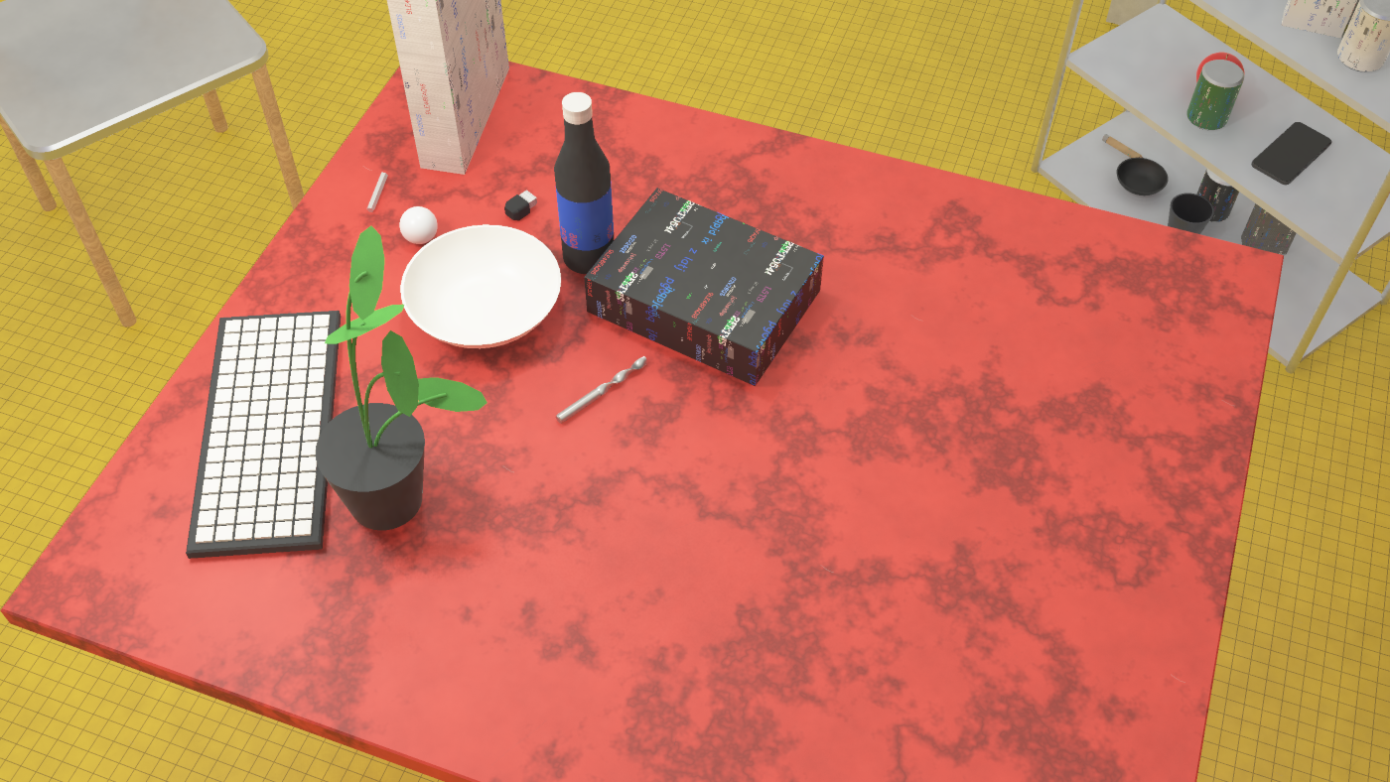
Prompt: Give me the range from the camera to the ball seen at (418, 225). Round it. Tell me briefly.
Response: Looks like 1.7 meters.

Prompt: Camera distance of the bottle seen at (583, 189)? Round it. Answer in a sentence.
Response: The camera is 1.6 meters from the bottle seen at (583, 189).

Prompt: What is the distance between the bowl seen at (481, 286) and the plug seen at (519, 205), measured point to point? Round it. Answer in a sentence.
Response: They're about 0.1 meters apart.

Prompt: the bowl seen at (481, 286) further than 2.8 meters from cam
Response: no

